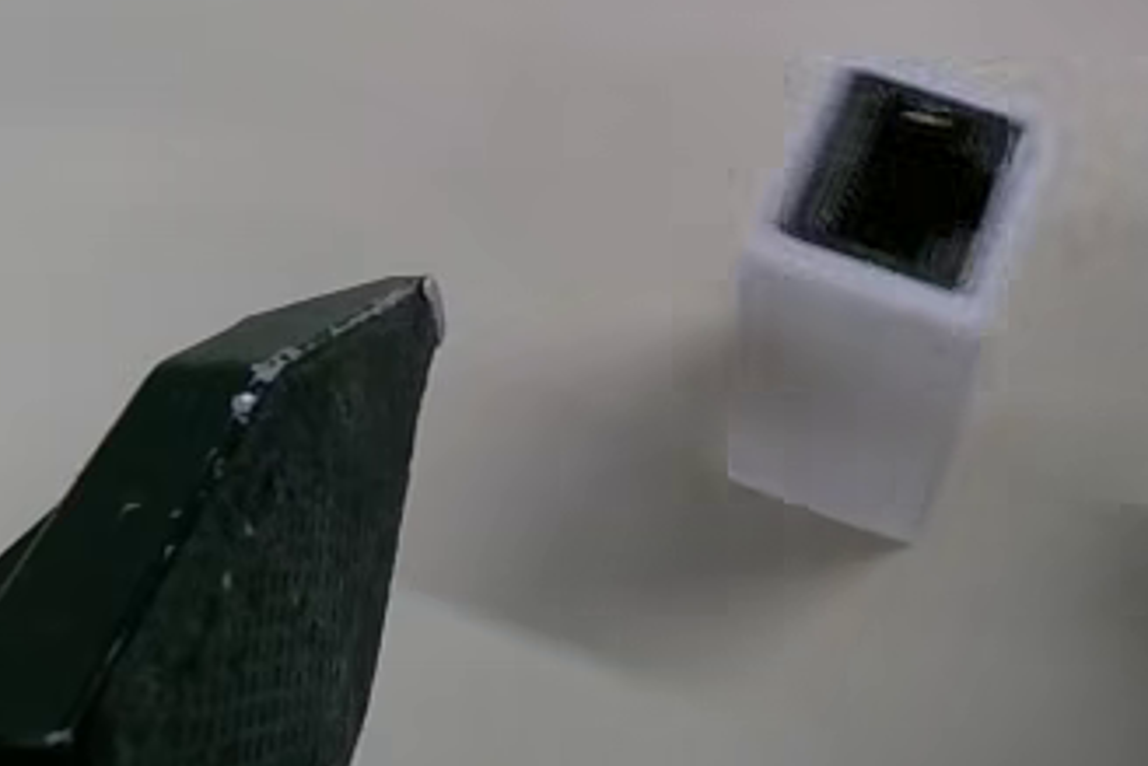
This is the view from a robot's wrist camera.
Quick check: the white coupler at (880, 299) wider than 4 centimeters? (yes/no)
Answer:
no
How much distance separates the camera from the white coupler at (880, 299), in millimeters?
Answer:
87 millimeters
